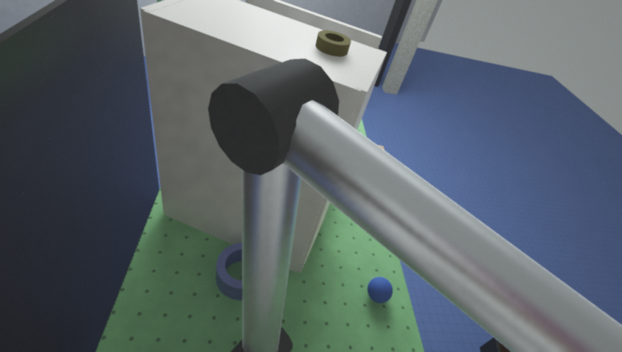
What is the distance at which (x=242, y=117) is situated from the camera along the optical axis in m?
0.25

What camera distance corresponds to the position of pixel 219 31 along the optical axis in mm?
513

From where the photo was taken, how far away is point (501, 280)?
0.20m

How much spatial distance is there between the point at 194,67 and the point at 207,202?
0.30 metres

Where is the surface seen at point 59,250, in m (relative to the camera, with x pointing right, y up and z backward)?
(-0.720, -0.213, -0.973)

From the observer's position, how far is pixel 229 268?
75.8 centimetres

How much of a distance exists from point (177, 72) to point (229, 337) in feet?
1.62

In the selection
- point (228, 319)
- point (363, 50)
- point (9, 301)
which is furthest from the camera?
point (9, 301)

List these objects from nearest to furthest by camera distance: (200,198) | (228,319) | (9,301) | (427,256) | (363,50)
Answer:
(427,256) → (363,50) → (228,319) → (200,198) → (9,301)

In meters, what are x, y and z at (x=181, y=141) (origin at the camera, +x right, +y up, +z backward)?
(-0.248, 0.065, -0.652)

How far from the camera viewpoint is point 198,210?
0.77 m

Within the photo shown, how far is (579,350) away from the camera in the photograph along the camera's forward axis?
0.19 meters

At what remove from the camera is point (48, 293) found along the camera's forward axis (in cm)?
94.5

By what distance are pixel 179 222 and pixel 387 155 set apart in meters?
0.69

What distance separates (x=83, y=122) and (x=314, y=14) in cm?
77.0

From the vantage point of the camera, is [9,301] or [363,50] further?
[9,301]

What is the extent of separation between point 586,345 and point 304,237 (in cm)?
54.0

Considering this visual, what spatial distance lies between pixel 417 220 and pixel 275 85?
0.442 feet

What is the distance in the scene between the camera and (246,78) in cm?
24.7

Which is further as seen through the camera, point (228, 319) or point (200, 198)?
point (200, 198)

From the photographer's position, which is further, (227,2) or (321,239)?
(321,239)

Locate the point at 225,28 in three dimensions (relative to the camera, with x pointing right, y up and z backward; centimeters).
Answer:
(-13.2, 22.9, -52.7)

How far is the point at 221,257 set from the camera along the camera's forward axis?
721mm
